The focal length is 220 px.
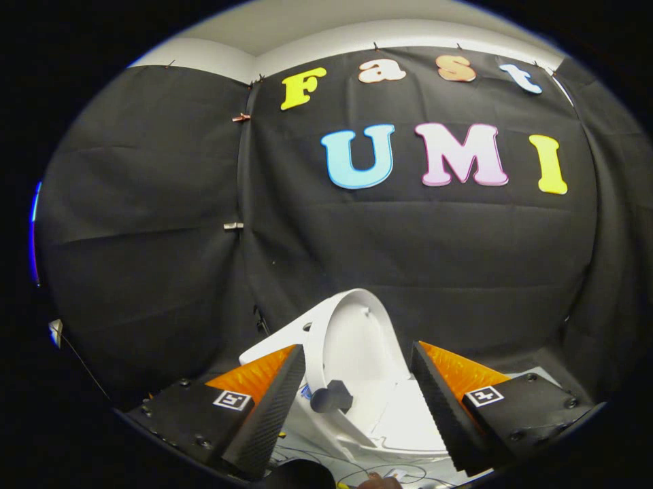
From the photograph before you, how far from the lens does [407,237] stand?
801 millimetres

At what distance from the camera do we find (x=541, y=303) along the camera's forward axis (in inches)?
22.20

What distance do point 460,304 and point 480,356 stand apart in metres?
0.36

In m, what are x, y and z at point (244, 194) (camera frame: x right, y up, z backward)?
(-0.446, 0.306, -1.119)

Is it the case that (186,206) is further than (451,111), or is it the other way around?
(186,206)

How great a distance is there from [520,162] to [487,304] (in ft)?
2.26

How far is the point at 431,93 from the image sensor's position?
2.399ft

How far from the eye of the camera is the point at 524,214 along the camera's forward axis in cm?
58.8

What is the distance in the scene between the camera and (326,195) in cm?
93.9

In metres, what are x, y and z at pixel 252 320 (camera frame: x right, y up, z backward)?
(-0.434, -0.483, -1.147)

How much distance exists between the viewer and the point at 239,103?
1.21 m

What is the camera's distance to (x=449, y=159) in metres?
0.72

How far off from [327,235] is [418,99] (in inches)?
33.84

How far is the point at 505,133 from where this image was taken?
0.59 m

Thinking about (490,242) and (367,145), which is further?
(367,145)

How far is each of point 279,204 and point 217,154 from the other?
523 mm

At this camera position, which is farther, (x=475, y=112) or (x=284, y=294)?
(x=284, y=294)
